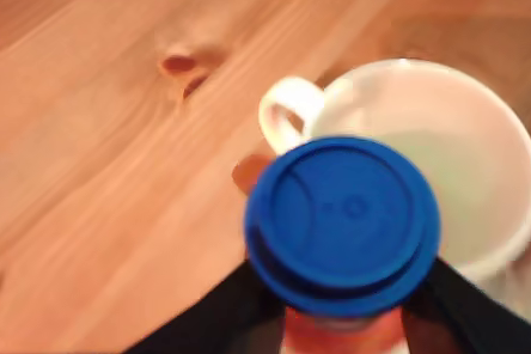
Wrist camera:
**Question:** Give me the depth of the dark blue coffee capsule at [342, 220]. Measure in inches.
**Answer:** 3.6 in

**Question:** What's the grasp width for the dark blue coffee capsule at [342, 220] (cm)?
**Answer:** 3.4 cm

